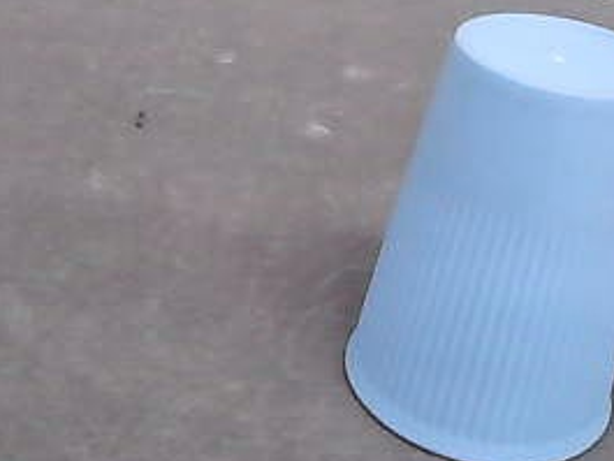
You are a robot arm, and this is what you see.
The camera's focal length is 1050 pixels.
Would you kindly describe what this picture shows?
A light blue plastic cup with a ribbed side stands upside down on a brownish-grey surface with a few small marks.
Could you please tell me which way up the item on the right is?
It is upside down, with its open rim resting on the surface.
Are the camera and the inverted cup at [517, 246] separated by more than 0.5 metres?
no
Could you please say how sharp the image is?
Rather soft and low in detail.
